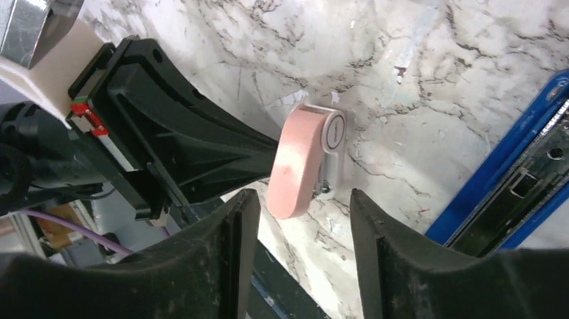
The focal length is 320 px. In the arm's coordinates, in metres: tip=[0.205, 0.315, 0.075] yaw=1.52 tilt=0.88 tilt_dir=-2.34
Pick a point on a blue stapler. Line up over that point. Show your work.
Blue stapler: pixel (566, 135)
Where the gripper would land: (375, 159)
Gap right in the picture ≈ 0.088 m
Gap up in the picture ≈ 0.038 m
Picture right, in the arm's axes = (cos(yaw), sin(yaw)) = (cos(1.52), sin(1.52)) = (0.051, 0.999)
Picture up, in the arm's axes = (-sin(yaw), cos(yaw)) = (-0.999, 0.051)
Move = gap right × picture right + gap up × picture up = 0.088 × (0.051, 0.999) + 0.038 × (-0.999, 0.051) = (-0.033, 0.090) m
Target = tip + move = (0.205, 0.315) + (-0.033, 0.090) = (0.172, 0.405) m
Length of the move = √((-0.033)² + 0.090²) = 0.096 m
Already lined up (within 0.02 m)? 0.096 ≥ 0.02, so no
